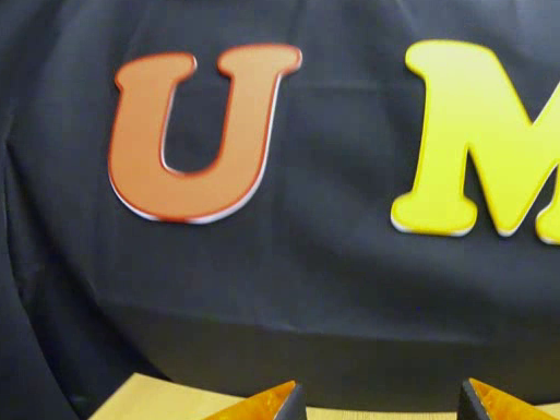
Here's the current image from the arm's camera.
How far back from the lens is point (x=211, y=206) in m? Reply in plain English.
Point (x=211, y=206) is at a depth of 0.462 m.

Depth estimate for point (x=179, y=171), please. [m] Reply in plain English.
The range from the camera to point (x=179, y=171) is 0.475 m.

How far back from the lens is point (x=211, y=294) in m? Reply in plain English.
Point (x=211, y=294) is at a depth of 0.469 m.

